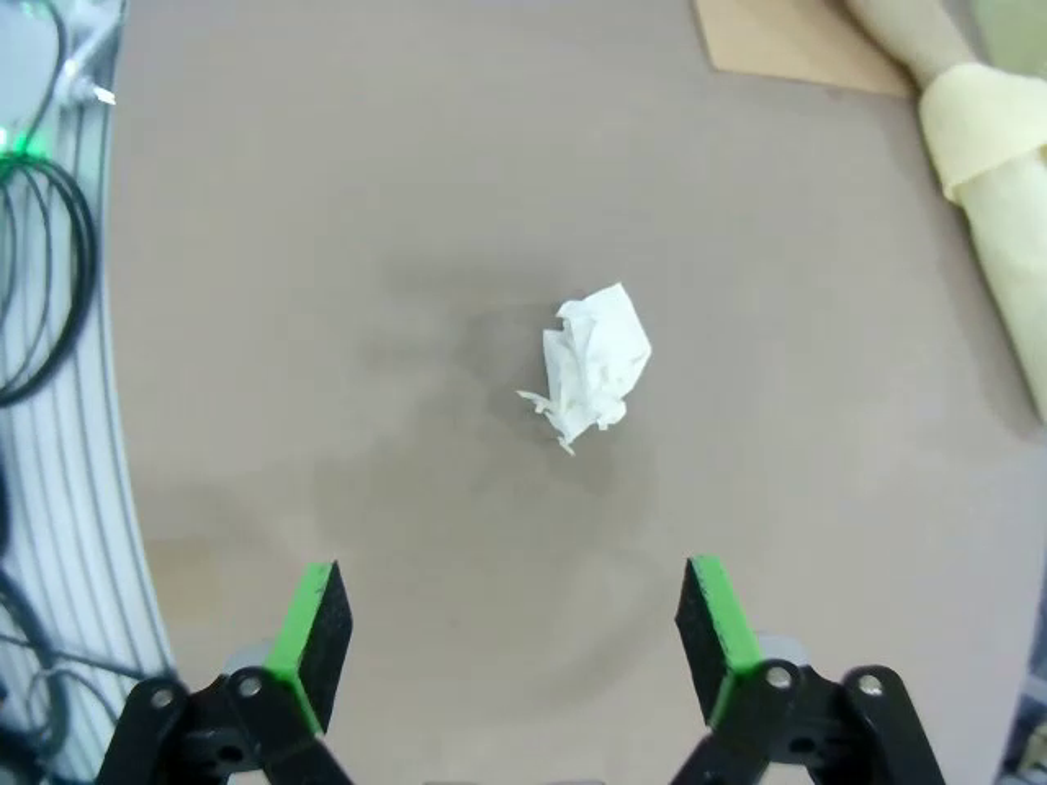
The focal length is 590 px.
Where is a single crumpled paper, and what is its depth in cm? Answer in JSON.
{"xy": [589, 368], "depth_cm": 23.2}
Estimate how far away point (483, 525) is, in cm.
27.1
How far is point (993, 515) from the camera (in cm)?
30.6
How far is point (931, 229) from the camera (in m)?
0.288
